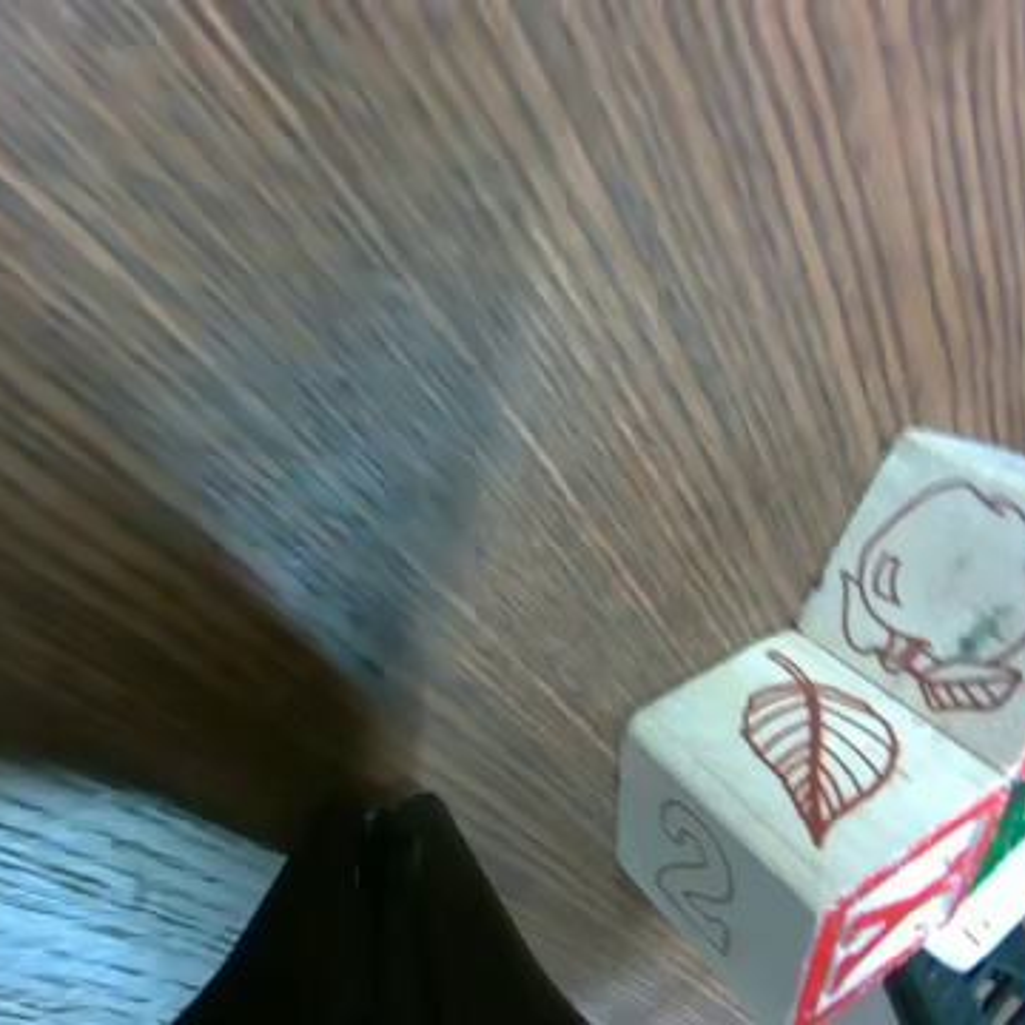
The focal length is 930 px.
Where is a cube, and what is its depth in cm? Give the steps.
Location: (812, 810)
Endpoints: (689, 683), (919, 943)
Apparent size = √((919 − 689)² + (943 − 683)²) = 347 px
Physical size ≈ 4.0 cm
Depth = focal length × physical size / apparent size = 930 × 4.0 / 347 = 10.7 cm
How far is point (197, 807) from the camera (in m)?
0.084
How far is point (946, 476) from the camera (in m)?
0.106
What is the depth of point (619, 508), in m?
0.093
